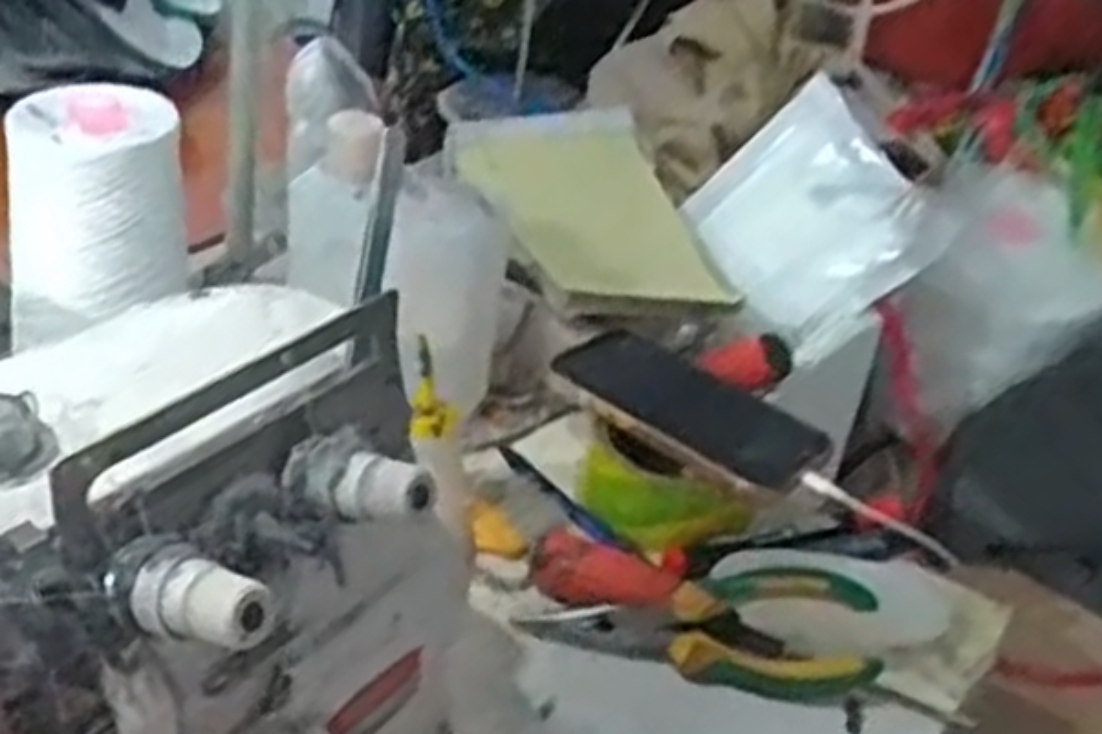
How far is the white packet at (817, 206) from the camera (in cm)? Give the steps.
Endpoints: (732, 287), (886, 153)
True span ~ 12.7 cm
Apparent span = sqrt((886 - 732)**2 + (287 - 153)**2) = 204 px
Focal length ~ 1310 px
Distance = focal length * true span / apparent span = 1310 * 12.7 / 204 = 81.6 cm
